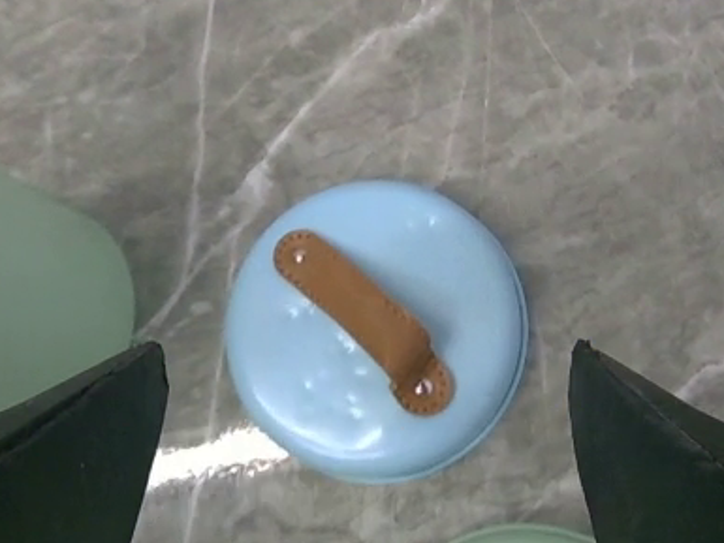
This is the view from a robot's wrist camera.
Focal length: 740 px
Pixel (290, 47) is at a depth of 12.4 inches.
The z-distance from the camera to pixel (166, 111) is 12.8 inches.
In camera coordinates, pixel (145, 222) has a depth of 12.4 inches.
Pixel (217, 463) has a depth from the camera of 11.1 inches.
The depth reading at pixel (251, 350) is 10.4 inches.
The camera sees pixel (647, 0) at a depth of 11.1 inches.
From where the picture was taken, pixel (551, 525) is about 9.8 inches away.
